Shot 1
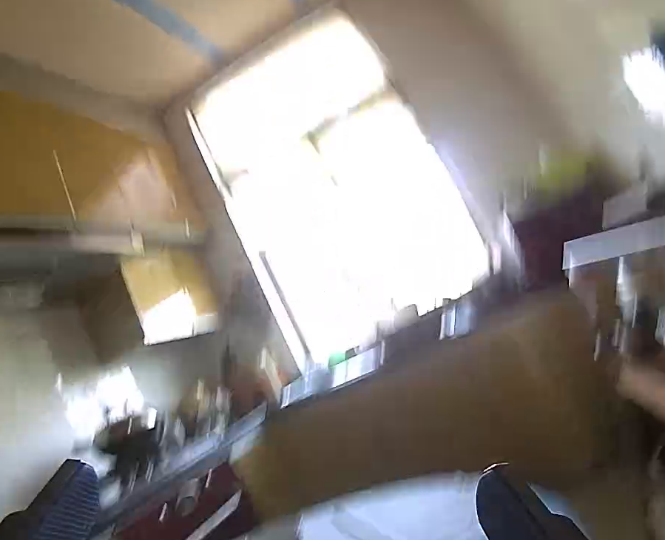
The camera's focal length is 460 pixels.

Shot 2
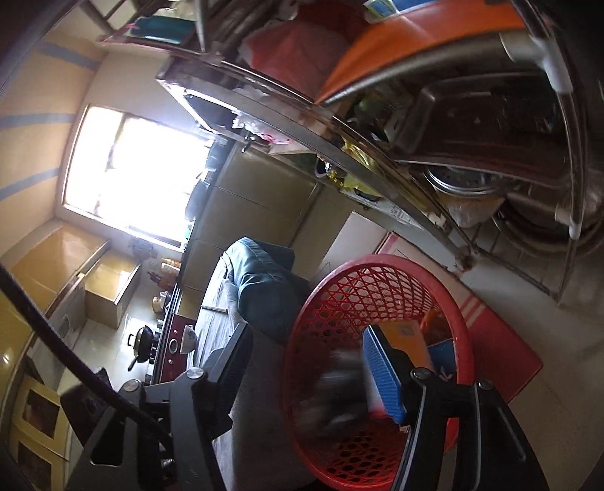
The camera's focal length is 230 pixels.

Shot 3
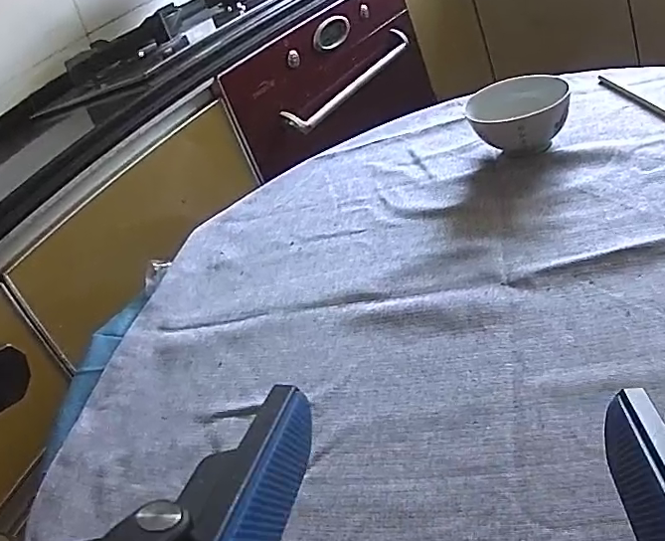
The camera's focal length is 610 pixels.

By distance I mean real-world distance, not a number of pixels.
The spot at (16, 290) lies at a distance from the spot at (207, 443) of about 1.2 feet.
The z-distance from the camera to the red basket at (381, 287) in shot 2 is 0.9 feet.
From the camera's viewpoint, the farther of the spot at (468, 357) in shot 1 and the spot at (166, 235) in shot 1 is the spot at (166, 235) in shot 1.
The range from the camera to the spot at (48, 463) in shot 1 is 4.4 feet.
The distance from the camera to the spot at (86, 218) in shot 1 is 5.2 feet.
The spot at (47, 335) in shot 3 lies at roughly 2.3 feet from the camera.
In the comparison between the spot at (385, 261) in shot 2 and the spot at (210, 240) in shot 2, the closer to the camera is the spot at (385, 261) in shot 2.
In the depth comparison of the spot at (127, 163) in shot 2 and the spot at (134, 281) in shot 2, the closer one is the spot at (127, 163) in shot 2.
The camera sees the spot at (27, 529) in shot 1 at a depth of 0.2 feet.
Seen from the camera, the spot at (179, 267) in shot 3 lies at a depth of 2.3 feet.
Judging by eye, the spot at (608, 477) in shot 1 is 4.6 feet from the camera.
